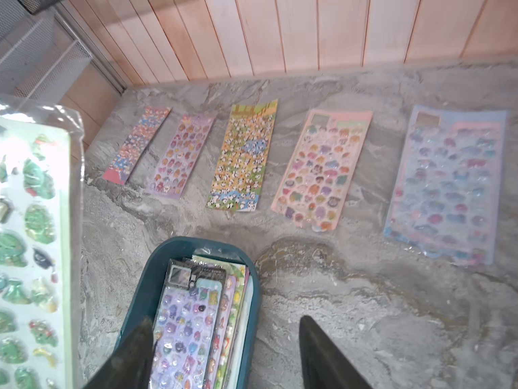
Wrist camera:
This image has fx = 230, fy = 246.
Query: If you kept only the pixel columns with index above width / 2, would the part of the storage box @ (141, 281) still be visible?
Result: No
Query: Within the frame, could more equal-width items be lined up side by side to the left of the storage box @ (141, 281) than to its right?
Result: No
